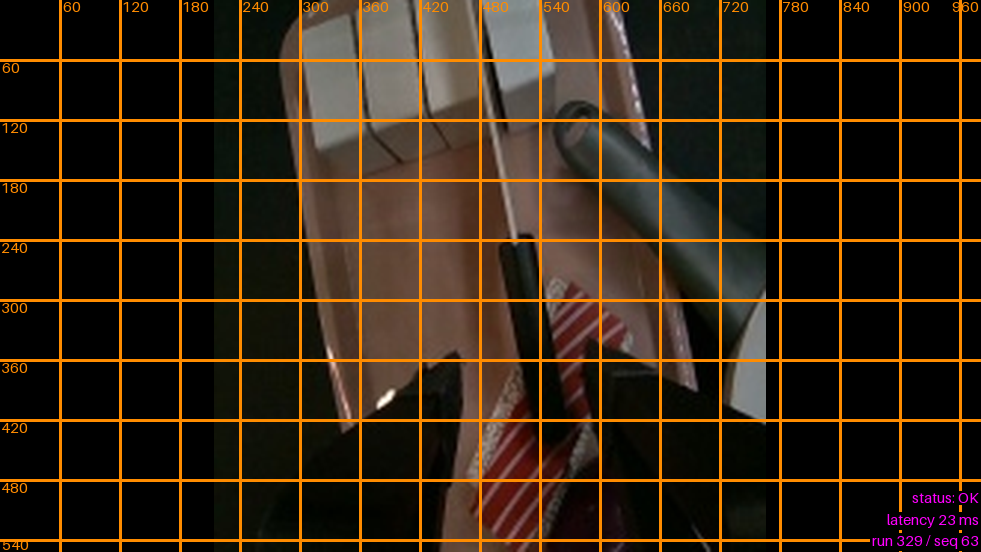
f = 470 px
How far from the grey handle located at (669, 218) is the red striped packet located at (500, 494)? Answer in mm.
The segment joining the red striped packet located at (500, 494) and the grey handle located at (669, 218) has a length of 97 mm.
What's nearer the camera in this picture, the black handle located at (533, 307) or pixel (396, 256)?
Weighing the black handle located at (533, 307) against pixel (396, 256) for camera distance, the nearer is the black handle located at (533, 307).
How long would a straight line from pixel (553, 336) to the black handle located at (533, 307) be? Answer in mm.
As the crow flies, pixel (553, 336) to the black handle located at (533, 307) is 18 mm.
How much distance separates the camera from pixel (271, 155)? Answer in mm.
Looking through the camera, pixel (271, 155) is about 230 mm away.
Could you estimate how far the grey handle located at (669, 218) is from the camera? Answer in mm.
The z-distance from the camera to the grey handle located at (669, 218) is 167 mm.
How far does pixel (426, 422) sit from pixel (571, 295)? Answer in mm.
Pixel (571, 295) and pixel (426, 422) sit about 83 mm from each other.
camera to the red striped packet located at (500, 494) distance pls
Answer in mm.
The red striped packet located at (500, 494) lies at roughly 168 mm from the camera.
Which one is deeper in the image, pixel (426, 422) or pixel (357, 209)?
Looking at pixel (357, 209) and pixel (426, 422), the one further back is pixel (357, 209).
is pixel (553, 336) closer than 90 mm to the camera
nope
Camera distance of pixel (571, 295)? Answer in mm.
Pixel (571, 295) sits 168 mm from the camera.
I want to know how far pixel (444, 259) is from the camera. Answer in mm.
Pixel (444, 259) sits 209 mm from the camera.
